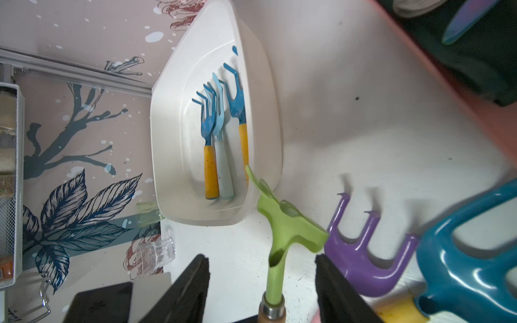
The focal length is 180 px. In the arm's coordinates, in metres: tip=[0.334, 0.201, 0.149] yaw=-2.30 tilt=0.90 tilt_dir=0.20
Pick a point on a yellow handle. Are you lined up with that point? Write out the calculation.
Yellow handle: at (210, 168)
Where the gripper would land, going straight down: (311, 236)
Gap right in the picture ≈ -0.261 m
Gap up in the picture ≈ 0.039 m
Picture right, in the arm's axes = (cos(yaw), sin(yaw)) = (cos(-2.30), sin(-2.30)) = (-0.666, -0.746)
Picture up, in the arm's axes = (-sin(yaw), cos(yaw)) = (0.746, -0.666)
Move = gap right × picture right + gap up × picture up = -0.261 × (-0.666, -0.746) + 0.039 × (0.746, -0.666) = (0.203, 0.169) m
Target = tip + move = (0.334, 0.201) + (0.203, 0.169) = (0.537, 0.370) m
Distance to move = √(0.203² + 0.169²) = 0.264 m
Lined up (within 0.02 m)? 0.264 ≥ 0.02, so no
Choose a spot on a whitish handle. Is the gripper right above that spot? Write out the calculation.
Whitish handle: at (227, 194)
Where the gripper would land, going straight down: (311, 236)
Gap right in the picture ≈ -0.221 m
Gap up in the picture ≈ -0.005 m, ignoring height (the point only appears above the landing spot because of the viewpoint)
Picture right, in the arm's axes = (cos(yaw), sin(yaw)) = (cos(-2.30), sin(-2.30)) = (-0.666, -0.746)
Picture up, in the arm's axes = (-sin(yaw), cos(yaw)) = (0.746, -0.666)
Move = gap right × picture right + gap up × picture up = -0.221 × (-0.666, -0.746) + (-0.005) × (0.746, -0.666) = (0.143, 0.168) m
Target = tip + move = (0.334, 0.201) + (0.143, 0.168) = (0.477, 0.369) m
Distance to move = √(0.143² + 0.168²) = 0.221 m
Lined up (within 0.02 m)? 0.221 ≥ 0.02, so no
